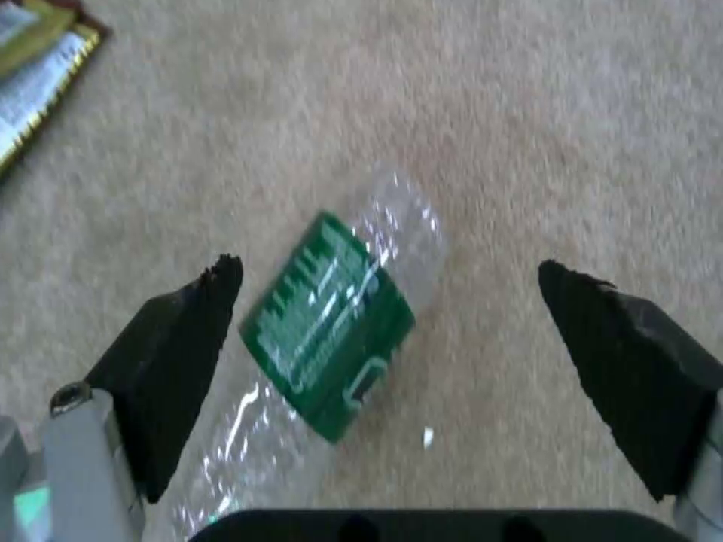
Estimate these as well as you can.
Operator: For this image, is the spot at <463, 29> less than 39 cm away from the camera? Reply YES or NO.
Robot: YES
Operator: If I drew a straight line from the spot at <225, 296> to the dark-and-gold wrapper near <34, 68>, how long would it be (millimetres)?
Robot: 194
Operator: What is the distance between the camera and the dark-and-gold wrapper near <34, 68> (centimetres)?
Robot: 20.4
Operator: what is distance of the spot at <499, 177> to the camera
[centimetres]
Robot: 21.8
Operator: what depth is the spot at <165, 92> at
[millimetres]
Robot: 219
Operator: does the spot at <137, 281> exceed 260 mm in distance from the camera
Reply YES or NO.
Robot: NO
